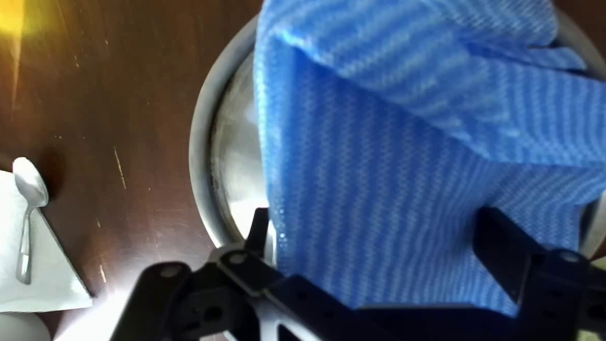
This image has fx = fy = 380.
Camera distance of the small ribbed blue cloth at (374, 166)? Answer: I'd estimate 13.3 centimeters.
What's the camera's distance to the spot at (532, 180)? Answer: I'd estimate 14.8 centimeters.
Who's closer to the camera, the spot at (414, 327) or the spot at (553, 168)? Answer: That's the spot at (414, 327).
